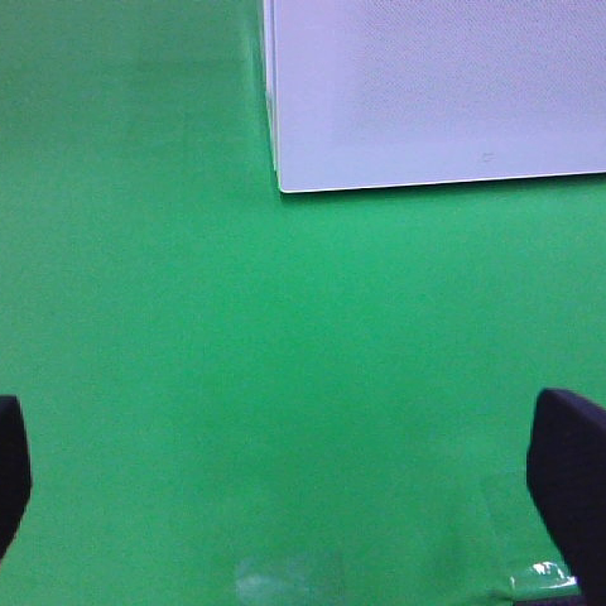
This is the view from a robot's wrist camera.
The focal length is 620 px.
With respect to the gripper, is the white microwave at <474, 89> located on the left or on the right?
right

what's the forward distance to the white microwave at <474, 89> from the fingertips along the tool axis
~378 mm

